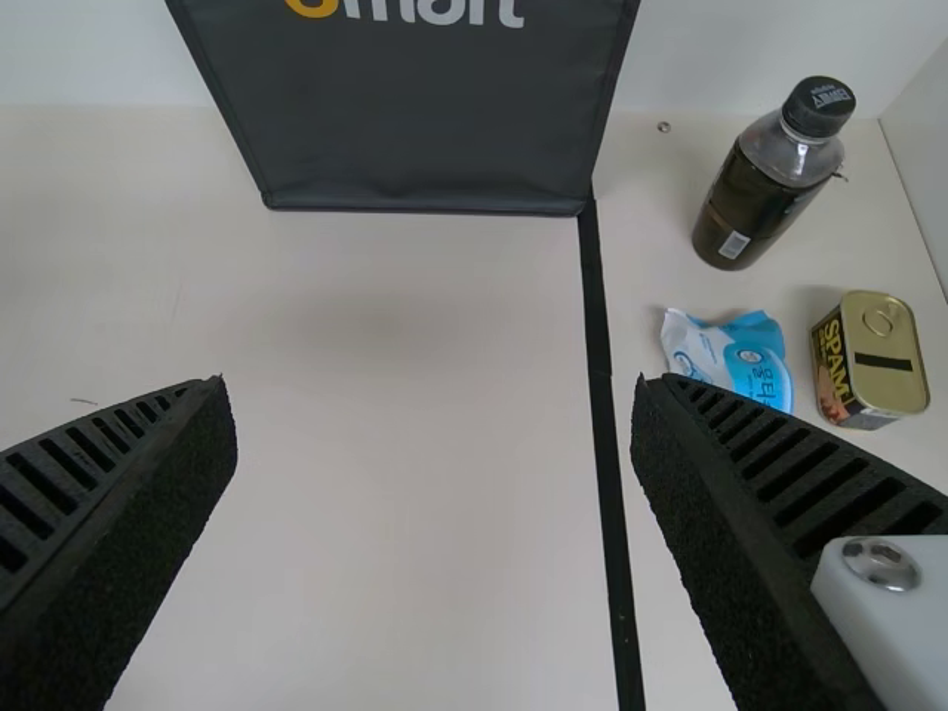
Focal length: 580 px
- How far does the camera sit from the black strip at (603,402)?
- The depth is 46.1 cm.
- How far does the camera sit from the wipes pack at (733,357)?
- The depth is 41.1 cm.
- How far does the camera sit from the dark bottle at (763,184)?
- The depth is 41.6 cm.
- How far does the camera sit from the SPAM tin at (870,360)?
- The depth is 42.8 cm.
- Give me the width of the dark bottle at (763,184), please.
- Just about 7.2 cm.
